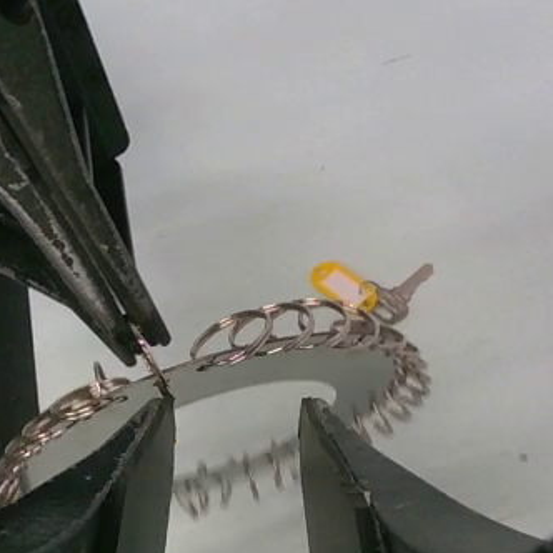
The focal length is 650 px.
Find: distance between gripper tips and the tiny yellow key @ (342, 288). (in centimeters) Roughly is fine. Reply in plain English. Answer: Measured at the fingertips, my distance to the tiny yellow key @ (342, 288) is 26 cm.
